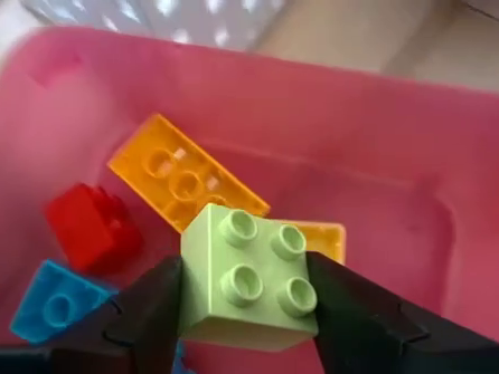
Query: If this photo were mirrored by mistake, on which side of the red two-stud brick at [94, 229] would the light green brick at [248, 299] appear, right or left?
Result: Left
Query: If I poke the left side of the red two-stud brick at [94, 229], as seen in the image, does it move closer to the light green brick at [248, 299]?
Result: Yes
